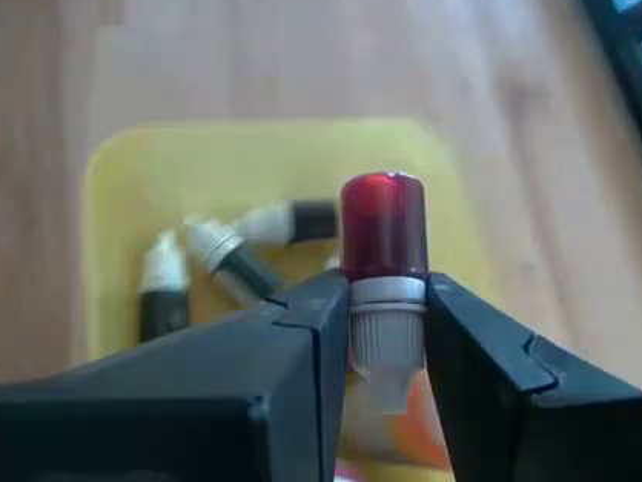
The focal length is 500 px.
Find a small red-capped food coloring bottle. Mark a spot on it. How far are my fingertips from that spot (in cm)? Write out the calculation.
Where the fingertips would meet: pixel (391, 291), depth ≈ 10.9 cm
Small red-capped food coloring bottle: pixel (383, 238), depth ≈ 10.1 cm
Forward = object depth − fingertip depth = 10.1 − 10.9 = -0.8 cm
Right of the fingertips ≈ -0.2 cm
Down from the fingertips ≈ -1.2 cm
Distance = √(forward² + right² + down²) = √((-0.8)² + (-0.2)² + (-1.2)²) = 1.5 cm
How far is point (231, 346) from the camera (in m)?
0.065
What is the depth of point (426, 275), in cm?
10.1
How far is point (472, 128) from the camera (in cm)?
28.3
